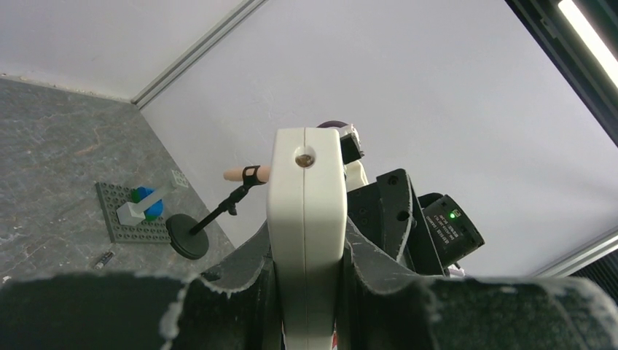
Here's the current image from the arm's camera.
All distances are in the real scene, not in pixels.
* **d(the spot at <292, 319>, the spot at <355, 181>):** 17 centimeters
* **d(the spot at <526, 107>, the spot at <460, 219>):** 67 centimeters
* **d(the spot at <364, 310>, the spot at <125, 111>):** 94 centimeters
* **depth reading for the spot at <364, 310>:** 5 centimeters
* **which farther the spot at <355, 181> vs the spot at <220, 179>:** the spot at <220, 179>
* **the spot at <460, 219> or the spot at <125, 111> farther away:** the spot at <125, 111>
